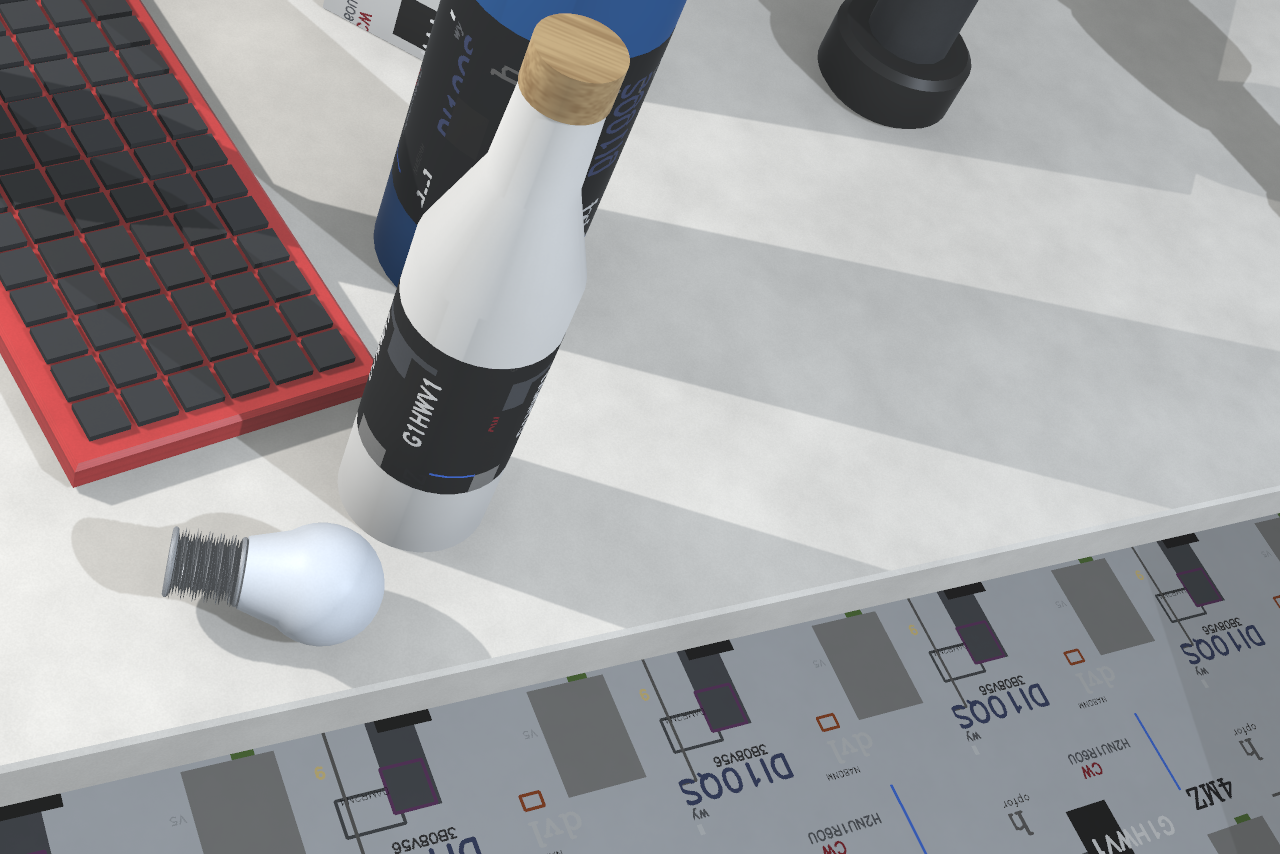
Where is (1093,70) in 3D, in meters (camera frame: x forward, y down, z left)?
(1.018, -0.212, -0.269)

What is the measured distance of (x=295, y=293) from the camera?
69.7cm

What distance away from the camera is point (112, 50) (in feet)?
2.461

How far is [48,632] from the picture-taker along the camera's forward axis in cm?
59.3

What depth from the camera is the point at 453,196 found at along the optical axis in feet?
1.817

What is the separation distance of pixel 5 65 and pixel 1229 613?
5.537 feet

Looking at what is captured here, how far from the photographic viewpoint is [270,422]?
67.0 centimetres

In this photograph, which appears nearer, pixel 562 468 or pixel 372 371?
pixel 372 371

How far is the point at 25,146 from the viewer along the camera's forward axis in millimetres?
702

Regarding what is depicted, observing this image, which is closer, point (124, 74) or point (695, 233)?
point (124, 74)

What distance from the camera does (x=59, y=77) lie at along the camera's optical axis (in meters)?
0.726

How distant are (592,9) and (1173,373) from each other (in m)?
0.409

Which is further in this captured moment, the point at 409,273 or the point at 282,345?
the point at 282,345

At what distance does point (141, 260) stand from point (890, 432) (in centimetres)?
33.6

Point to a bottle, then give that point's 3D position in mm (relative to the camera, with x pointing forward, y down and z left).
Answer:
(483, 303), at (553, -40, 51)

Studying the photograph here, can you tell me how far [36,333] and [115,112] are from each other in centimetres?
12.7

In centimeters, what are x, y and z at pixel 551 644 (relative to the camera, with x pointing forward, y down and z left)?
(65.5, 8.3, 3.4)

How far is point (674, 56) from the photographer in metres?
0.897
